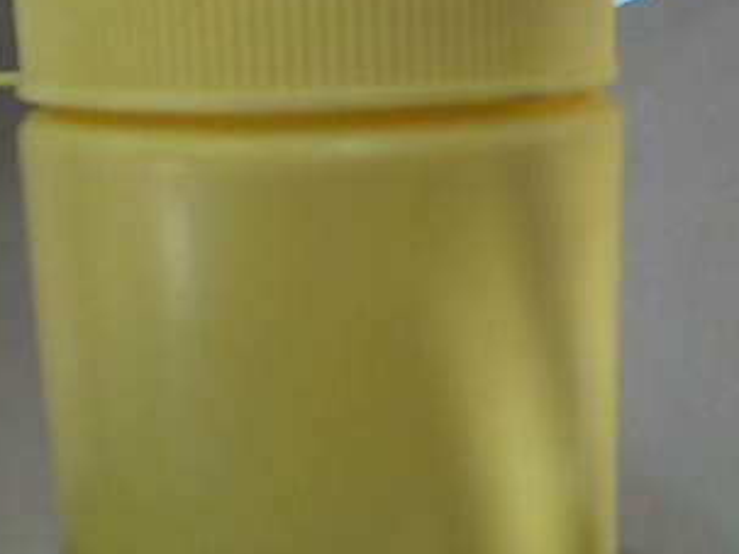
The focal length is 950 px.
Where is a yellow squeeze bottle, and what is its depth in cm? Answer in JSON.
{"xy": [318, 23], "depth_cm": 6.9}
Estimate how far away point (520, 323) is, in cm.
8.0
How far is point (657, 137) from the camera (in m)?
0.262
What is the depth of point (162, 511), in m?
0.077
